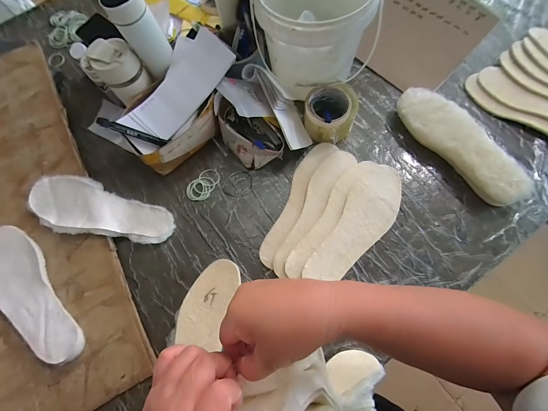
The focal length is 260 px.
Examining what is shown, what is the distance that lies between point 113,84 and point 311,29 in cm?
38.6

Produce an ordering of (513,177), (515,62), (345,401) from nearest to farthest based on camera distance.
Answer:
(345,401) < (513,177) < (515,62)

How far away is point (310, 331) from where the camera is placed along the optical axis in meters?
0.202

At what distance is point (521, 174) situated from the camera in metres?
0.451

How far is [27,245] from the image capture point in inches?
19.37

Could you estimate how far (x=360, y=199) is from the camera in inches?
19.46

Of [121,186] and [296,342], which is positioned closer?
[296,342]

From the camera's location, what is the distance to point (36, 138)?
57.9 centimetres

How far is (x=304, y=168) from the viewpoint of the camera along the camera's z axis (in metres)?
0.533

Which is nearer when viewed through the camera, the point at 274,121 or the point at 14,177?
the point at 274,121

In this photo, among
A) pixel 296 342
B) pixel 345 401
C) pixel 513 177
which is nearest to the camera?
pixel 296 342

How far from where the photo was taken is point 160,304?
0.482m

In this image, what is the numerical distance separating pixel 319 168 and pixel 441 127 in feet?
0.784

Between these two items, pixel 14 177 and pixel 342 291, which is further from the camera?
pixel 14 177

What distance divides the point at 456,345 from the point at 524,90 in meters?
0.586

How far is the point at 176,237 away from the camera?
0.521 metres

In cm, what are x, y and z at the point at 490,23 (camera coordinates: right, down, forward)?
(41.3, -34.8, 50.0)

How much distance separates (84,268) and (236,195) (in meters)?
0.313

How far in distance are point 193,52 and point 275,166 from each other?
0.268 m

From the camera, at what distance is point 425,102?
50.9cm

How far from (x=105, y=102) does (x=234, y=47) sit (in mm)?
327

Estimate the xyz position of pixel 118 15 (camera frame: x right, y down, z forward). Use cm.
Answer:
(-24.9, -30.5, 42.1)

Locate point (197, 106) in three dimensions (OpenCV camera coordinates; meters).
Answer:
(-0.150, -0.195, 0.514)
